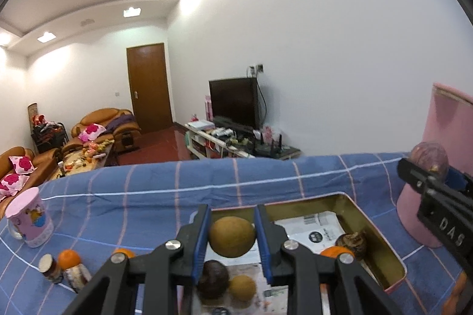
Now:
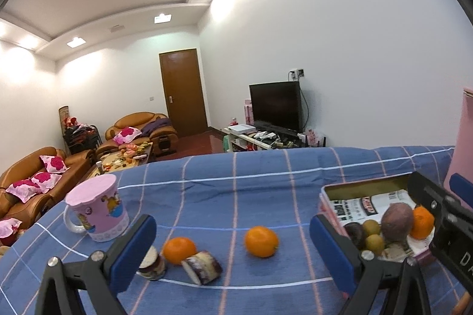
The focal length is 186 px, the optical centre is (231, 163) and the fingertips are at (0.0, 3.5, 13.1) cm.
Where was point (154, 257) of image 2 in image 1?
[49, 264]
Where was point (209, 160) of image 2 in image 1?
[112, 174]
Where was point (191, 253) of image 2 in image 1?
[74, 265]
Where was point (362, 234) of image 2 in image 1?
[220, 275]
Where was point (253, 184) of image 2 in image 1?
[141, 201]
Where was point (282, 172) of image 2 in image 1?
[168, 190]
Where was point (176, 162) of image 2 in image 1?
[89, 175]
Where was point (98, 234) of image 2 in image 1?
[29, 241]
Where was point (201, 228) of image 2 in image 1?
[95, 241]
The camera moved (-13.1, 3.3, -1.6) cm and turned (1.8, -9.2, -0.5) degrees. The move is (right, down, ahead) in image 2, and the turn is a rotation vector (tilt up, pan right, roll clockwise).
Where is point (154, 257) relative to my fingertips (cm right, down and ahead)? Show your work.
Match in image 1: (49, 264)
Lens distortion: too large to triangulate
Depth by eye ≈ 17.0 cm
Right of the camera ≈ -8.3 cm
Down from the camera ≈ 10.1 cm
From the fingertips = (right, down, depth) - fingertips = (-8.3, 10.1, 17.0) - (0.0, 3.5, 13.1) = (-8.3, 6.6, 3.9) cm
Is that point where the fingertips would close? no
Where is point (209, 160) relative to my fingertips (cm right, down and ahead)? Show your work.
Match in image 1: (112, 174)
Lens distortion: too large to triangulate
Depth by eye ≈ 33.1 cm
Right of the camera ≈ -4.1 cm
Down from the camera ≈ -0.5 cm
From the fingertips = (right, down, depth) - fingertips = (-4.1, -0.5, 33.1) - (0.0, 3.5, 13.1) = (-4.1, -4.0, 20.0) cm
Is that point where the fingertips would close? no
